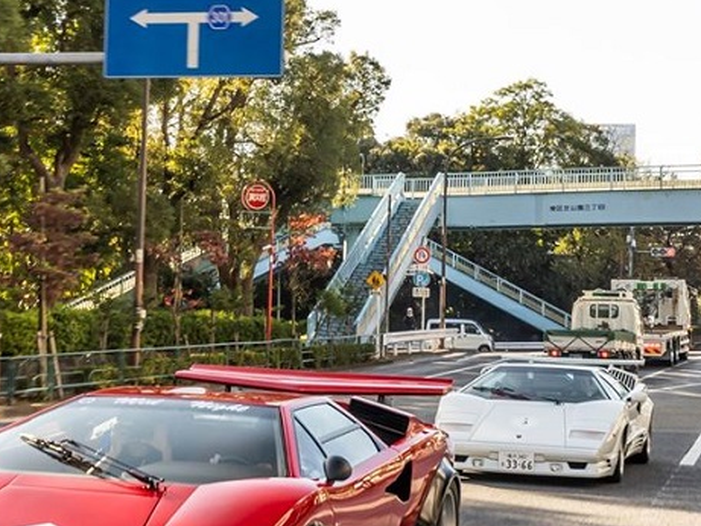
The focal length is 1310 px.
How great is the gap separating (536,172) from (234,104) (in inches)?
1151

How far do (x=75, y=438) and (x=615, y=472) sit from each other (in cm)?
878

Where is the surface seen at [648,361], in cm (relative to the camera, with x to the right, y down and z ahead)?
(1160, 381, 5057)

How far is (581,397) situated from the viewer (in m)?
14.5

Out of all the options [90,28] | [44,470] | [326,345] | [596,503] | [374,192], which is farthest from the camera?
[374,192]

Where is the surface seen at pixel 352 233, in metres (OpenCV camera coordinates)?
(0.09, -1.64, 72.78)

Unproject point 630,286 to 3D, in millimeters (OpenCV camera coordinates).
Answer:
(11070, 934, 51548)

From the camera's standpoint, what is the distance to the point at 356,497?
21.4 feet

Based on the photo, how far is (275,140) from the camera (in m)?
43.1

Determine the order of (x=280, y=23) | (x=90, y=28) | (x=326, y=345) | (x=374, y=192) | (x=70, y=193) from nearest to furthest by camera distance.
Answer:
1. (x=280, y=23)
2. (x=70, y=193)
3. (x=90, y=28)
4. (x=326, y=345)
5. (x=374, y=192)

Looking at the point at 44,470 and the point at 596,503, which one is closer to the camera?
the point at 44,470

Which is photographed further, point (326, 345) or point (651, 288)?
point (651, 288)

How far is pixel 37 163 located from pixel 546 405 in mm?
23735

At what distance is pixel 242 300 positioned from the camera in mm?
44900

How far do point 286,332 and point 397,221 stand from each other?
22.8 metres

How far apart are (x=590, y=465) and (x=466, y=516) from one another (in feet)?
9.45

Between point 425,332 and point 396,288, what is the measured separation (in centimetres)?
507

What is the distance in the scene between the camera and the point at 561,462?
1339cm

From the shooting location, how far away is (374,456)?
280 inches

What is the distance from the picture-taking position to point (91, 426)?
6364 mm

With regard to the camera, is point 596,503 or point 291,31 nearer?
point 596,503

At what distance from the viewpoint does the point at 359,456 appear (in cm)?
695

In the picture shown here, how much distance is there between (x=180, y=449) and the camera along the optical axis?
6.19 m
